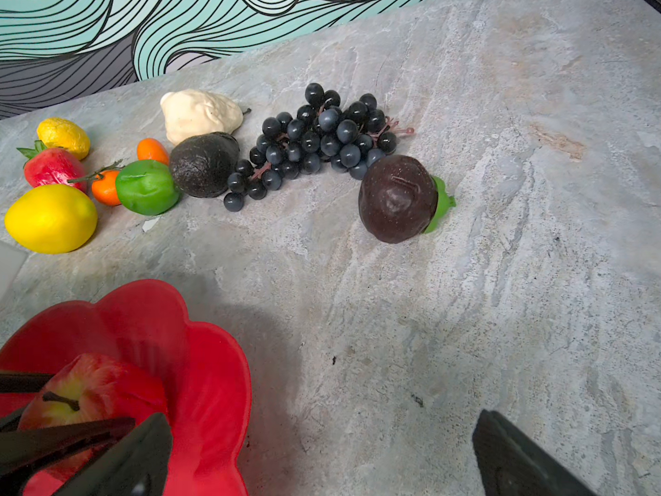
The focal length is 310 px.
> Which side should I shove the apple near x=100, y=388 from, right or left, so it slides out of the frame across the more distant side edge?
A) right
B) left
B
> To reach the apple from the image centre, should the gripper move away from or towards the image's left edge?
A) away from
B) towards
B
